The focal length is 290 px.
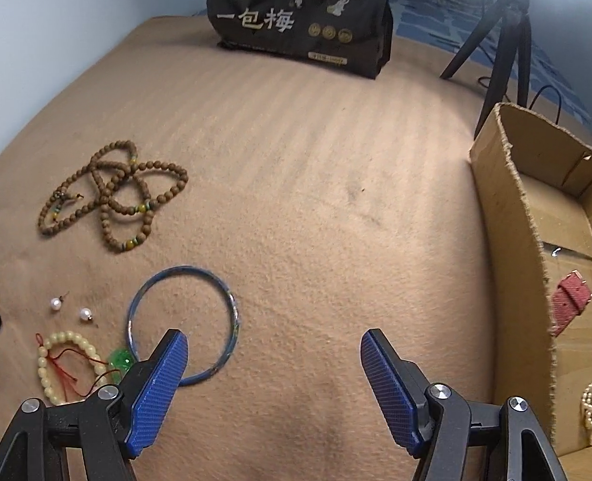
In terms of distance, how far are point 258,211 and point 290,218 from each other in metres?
0.022

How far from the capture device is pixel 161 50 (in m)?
0.349

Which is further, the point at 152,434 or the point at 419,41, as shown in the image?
the point at 419,41

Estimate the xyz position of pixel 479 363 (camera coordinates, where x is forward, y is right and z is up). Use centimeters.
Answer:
(13.6, 10.9, -7.0)

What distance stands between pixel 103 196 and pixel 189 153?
3.06 inches

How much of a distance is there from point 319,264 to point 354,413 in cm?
8.5

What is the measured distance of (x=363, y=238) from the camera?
179 millimetres

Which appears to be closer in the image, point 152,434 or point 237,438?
point 152,434

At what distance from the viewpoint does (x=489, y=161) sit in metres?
0.169

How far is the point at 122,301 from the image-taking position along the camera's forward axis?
0.516 ft

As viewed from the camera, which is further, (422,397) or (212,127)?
(212,127)

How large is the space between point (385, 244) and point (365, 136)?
4.05 inches

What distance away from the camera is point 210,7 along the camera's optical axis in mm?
287

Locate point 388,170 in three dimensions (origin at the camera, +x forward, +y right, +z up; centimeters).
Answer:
(20.9, 7.0, 5.3)

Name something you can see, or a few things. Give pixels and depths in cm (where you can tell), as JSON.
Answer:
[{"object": "pink strap", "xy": [568, 301]}, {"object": "cardboard box", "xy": [514, 243], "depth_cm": 13.2}, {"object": "black printed bag", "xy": [298, 11], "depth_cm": 25.9}, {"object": "thin blue bangle", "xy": [186, 321]}, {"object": "cream bead bracelet", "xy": [63, 366]}, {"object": "long brown bead necklace", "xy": [113, 196]}]

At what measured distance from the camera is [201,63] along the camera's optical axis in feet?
1.020

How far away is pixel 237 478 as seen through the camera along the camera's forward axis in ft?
0.357

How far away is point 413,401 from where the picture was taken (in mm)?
69
